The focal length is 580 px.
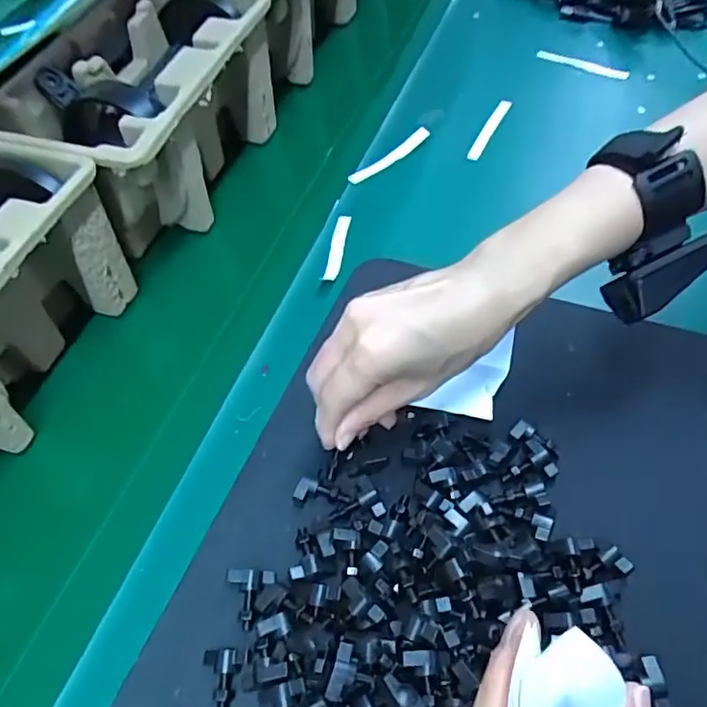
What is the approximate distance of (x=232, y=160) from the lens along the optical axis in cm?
57.4

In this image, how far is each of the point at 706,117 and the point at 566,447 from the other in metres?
0.19

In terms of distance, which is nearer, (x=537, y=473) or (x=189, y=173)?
(x=537, y=473)

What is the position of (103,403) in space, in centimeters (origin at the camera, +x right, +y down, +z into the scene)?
(-19.2, 4.1, 45.2)

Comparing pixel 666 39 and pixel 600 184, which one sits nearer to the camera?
pixel 600 184

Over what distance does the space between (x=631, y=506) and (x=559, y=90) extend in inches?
16.61

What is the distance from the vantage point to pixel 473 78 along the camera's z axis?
0.58 metres

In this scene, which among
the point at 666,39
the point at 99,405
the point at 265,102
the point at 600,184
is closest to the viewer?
the point at 600,184

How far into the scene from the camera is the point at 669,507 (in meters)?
0.33

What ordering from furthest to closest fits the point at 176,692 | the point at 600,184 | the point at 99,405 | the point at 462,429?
the point at 99,405 > the point at 462,429 > the point at 600,184 > the point at 176,692

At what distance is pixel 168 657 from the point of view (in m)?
0.29

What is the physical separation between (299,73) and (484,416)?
1.428ft

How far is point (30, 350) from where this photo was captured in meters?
0.42

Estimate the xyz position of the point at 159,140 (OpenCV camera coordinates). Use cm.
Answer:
(-12.7, -13.6, 40.8)

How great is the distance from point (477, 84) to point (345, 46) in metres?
0.17

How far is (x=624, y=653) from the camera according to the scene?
10.57 inches

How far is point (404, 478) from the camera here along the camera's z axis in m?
0.34

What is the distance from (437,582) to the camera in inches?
11.65

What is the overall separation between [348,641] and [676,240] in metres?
0.28

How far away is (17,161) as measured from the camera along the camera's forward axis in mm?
403

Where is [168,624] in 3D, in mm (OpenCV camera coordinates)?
(-101, 149, 303)

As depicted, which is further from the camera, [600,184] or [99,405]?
[99,405]

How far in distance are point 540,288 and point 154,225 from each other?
1.073 ft
